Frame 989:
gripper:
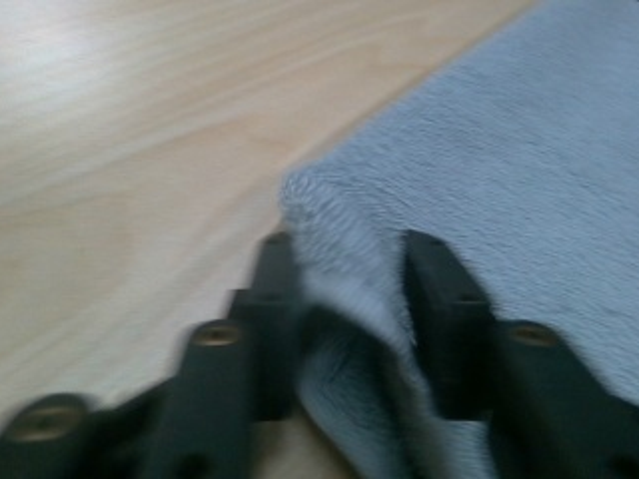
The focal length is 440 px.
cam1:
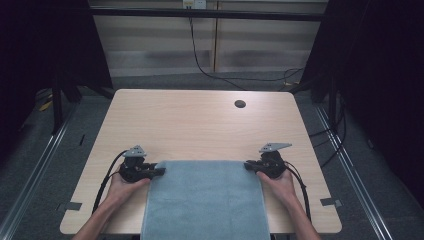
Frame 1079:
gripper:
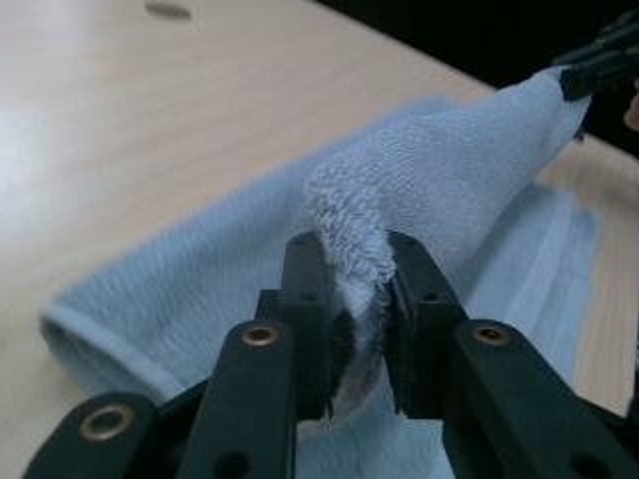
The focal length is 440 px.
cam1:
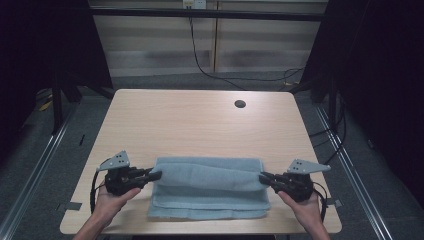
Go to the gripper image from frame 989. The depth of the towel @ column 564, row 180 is 15.7cm.
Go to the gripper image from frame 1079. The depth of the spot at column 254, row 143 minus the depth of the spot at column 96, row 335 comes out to 18.8cm.
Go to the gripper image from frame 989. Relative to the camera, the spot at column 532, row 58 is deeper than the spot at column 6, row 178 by 8.3cm.
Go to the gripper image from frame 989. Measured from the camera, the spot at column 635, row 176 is 17.0cm away.
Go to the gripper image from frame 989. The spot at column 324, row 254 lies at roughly 10.0cm from the camera.
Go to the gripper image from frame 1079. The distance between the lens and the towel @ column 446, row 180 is 17.0cm.
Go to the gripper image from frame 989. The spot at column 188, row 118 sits 14.2cm from the camera.
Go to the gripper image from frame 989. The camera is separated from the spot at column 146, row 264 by 11.3cm.
